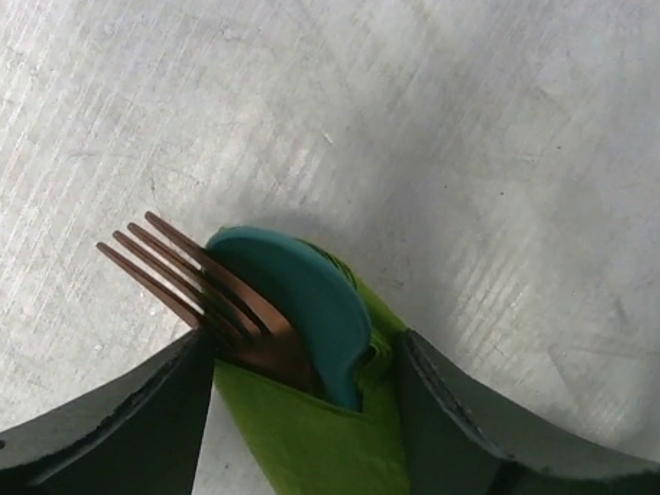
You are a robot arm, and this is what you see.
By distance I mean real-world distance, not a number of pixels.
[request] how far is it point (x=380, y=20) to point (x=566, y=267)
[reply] Straight line: 0.078 m.
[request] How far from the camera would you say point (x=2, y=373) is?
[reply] I'd estimate 0.160 m.
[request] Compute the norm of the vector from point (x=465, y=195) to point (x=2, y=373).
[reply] That's roughly 0.139 m.
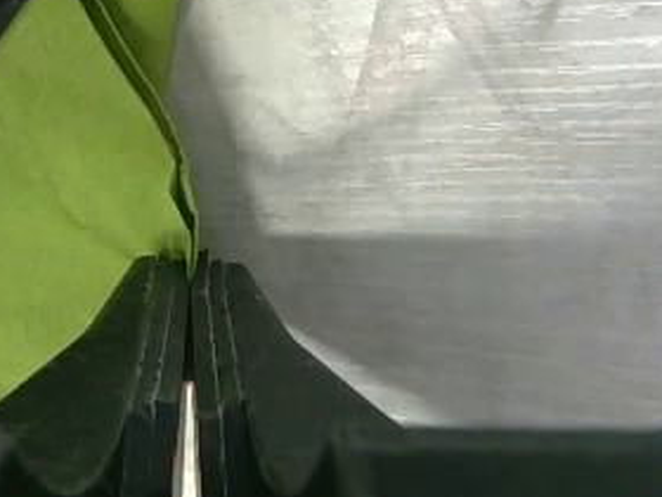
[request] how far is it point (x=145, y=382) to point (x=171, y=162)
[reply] Straight line: 0.058 m.
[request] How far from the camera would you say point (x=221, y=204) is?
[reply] I'd estimate 0.149 m.
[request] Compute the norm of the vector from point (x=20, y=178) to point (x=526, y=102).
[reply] That's roughly 0.086 m.
